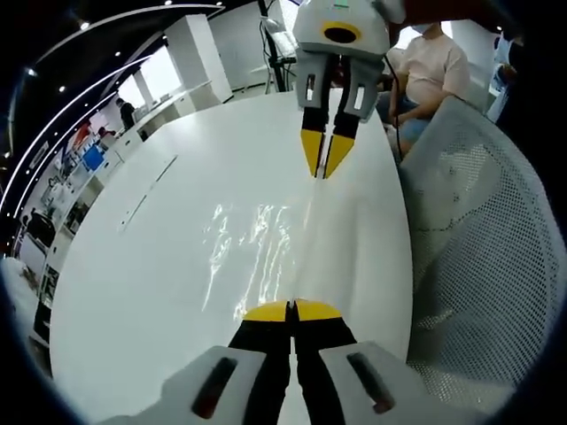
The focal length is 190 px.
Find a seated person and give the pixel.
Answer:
(435,72)

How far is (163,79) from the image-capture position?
10.242 ft

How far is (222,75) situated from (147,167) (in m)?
4.672

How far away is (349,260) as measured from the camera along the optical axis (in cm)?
21.0

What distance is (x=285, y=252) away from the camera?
0.234 meters

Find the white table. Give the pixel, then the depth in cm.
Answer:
(134,266), 26.5 cm

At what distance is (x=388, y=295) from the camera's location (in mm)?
173

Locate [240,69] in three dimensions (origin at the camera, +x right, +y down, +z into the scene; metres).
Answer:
(-1.275, -3.794, 3.621)

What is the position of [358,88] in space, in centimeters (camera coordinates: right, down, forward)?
(6.6, -12.5, 14.2)

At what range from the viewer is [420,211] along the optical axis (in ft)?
0.731

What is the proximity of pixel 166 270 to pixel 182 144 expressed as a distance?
0.515 metres

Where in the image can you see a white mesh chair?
(484, 238)

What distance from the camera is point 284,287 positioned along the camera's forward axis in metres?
0.206

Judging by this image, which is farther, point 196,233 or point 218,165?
point 218,165

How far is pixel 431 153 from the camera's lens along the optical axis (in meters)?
0.208

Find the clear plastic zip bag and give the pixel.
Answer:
(260, 243)

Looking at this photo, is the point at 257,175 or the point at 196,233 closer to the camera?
the point at 196,233

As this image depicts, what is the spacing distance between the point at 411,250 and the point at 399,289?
56mm

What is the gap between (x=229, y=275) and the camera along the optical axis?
22.7 cm

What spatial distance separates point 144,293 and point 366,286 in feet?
1.094

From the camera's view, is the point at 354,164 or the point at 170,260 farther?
the point at 354,164
